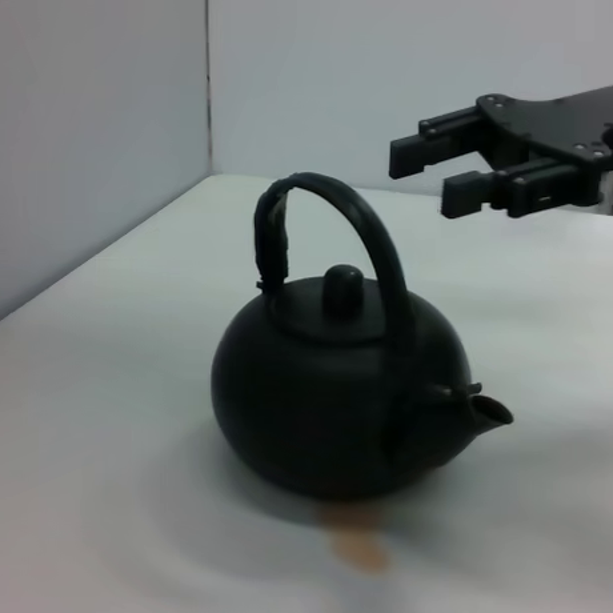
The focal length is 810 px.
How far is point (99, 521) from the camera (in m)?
0.400
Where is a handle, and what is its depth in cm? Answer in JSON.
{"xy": [272, 240], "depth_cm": 41.2}
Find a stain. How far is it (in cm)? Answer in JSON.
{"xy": [352, 525], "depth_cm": 39.6}
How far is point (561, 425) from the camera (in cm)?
46.9
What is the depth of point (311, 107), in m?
0.834
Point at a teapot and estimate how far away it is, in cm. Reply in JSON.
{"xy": [345, 393], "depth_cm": 35.9}
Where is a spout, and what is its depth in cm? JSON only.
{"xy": [491, 413], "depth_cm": 35.0}
